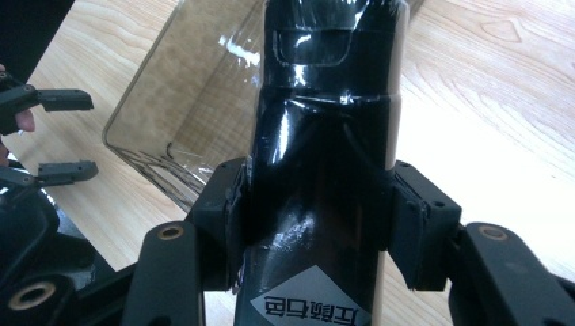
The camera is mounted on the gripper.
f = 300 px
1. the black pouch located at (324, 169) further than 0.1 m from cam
no
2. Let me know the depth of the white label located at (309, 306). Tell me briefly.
That's 0.075 m.
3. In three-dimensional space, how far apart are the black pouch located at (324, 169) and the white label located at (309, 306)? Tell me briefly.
Straight line: 0.035 m.
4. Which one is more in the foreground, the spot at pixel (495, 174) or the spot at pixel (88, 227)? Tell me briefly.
It looks like the spot at pixel (495, 174) is nearer.
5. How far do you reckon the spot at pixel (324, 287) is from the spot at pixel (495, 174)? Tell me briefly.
0.206 m
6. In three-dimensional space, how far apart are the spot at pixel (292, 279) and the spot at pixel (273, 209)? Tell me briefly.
It comes to 0.018 m.
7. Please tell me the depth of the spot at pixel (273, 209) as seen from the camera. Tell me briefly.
I'd say 0.077 m.
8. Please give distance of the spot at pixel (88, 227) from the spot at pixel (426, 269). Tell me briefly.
Just about 0.370 m.
